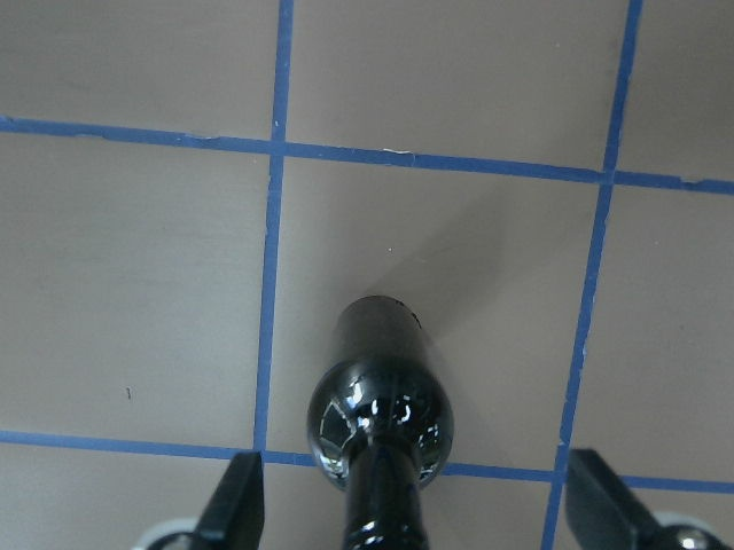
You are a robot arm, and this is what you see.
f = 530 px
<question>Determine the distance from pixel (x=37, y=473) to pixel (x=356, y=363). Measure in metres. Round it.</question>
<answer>0.33 m</answer>
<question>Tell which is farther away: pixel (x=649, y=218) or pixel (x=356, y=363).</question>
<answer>pixel (x=649, y=218)</answer>
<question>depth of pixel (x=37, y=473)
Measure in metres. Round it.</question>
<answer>0.42 m</answer>
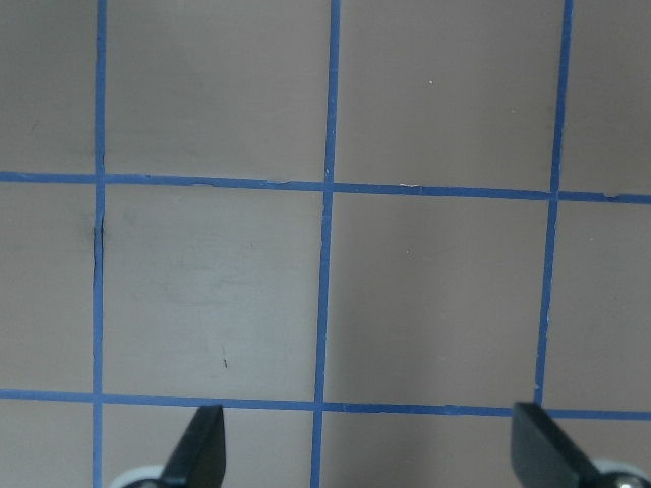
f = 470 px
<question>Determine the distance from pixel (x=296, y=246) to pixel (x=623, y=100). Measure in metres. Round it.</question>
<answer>0.38 m</answer>
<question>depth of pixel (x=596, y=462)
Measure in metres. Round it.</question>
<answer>0.52 m</answer>
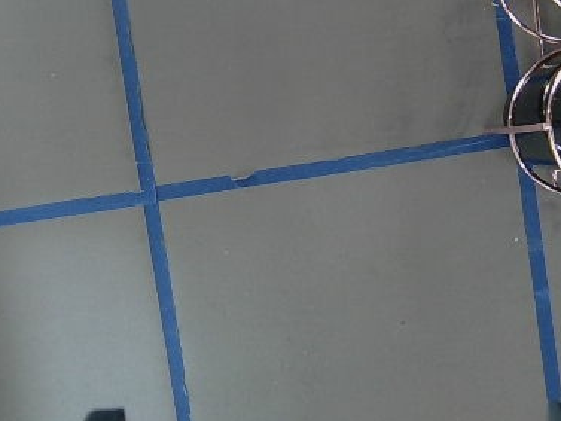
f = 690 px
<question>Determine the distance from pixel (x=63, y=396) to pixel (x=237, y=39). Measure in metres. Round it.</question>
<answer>0.26 m</answer>
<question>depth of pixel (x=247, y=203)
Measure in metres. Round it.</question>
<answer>0.45 m</answer>
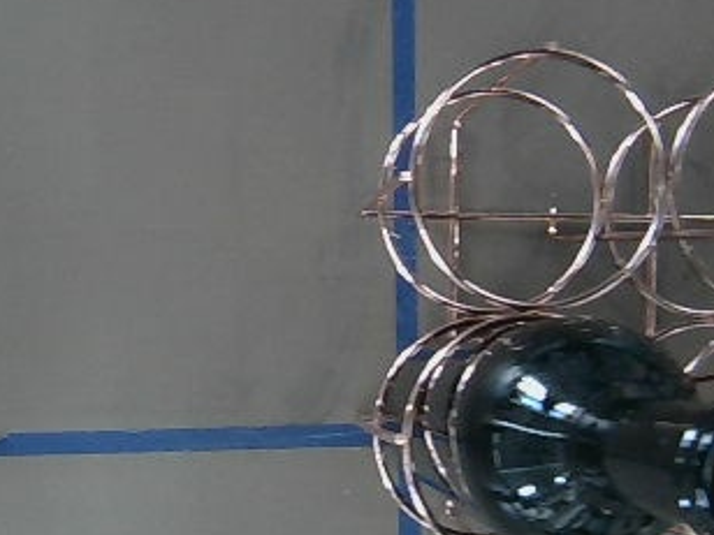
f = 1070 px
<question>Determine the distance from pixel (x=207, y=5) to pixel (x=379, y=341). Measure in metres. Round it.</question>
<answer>0.16 m</answer>
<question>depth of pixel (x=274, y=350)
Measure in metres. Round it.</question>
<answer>0.46 m</answer>
